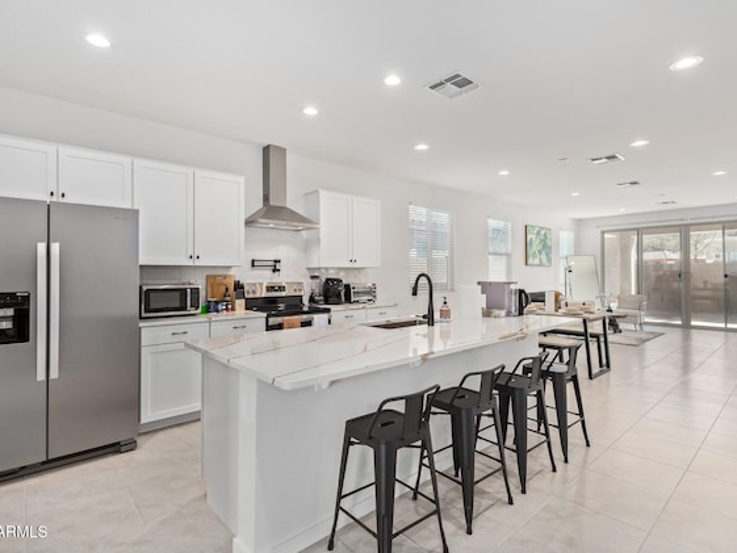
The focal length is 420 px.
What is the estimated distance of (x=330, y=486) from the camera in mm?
2154

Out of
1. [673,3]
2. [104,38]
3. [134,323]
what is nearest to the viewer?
[673,3]

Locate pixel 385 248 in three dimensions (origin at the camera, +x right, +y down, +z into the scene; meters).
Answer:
(0.25, -0.41, 6.13)

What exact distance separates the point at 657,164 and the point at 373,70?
14.9 feet

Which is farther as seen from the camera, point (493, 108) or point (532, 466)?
point (493, 108)

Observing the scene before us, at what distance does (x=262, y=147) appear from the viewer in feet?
15.6

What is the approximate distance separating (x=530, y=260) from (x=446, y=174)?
13.7 feet

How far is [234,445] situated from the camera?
2.04 metres

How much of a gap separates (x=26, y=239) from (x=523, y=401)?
3.32 m

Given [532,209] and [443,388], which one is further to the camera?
[532,209]

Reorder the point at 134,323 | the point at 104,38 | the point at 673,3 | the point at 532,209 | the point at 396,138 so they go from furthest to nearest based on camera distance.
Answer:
1. the point at 532,209
2. the point at 396,138
3. the point at 134,323
4. the point at 104,38
5. the point at 673,3

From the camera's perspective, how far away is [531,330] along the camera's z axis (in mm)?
2814

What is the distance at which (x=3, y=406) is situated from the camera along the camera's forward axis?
2.67 metres

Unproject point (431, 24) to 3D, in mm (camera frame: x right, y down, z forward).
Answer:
(364, -1452, 2397)

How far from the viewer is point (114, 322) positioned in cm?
310

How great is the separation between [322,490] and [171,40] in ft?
9.08

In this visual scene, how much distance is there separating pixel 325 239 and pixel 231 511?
3365 millimetres

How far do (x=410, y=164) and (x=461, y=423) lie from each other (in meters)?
4.01

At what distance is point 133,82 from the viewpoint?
317 centimetres

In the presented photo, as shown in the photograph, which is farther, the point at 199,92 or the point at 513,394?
the point at 199,92

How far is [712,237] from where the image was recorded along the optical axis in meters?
9.07

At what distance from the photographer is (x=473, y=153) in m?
4.96

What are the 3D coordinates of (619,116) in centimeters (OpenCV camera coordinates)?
(228, -146, 376)
